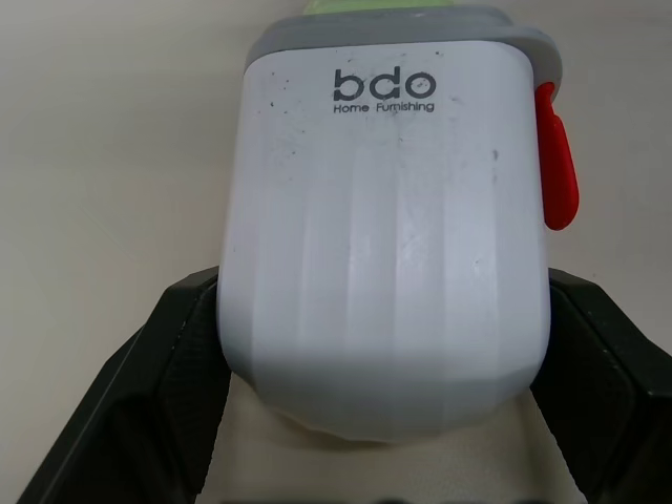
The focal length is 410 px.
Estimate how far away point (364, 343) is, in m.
0.065
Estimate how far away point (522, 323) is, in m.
0.065
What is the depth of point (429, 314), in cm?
6.5
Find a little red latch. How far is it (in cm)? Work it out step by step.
Position in the image: (559, 175)
Endpoints: (549, 83), (564, 227)
Span in pixels = sqrt((564 - 549)^2 + (227 - 83)^2) = 145 px
True span ≈ 3.2 cm
Depth = focal length * true span / span in pixels = 410 * 3.2 / 145 = 9.0 cm
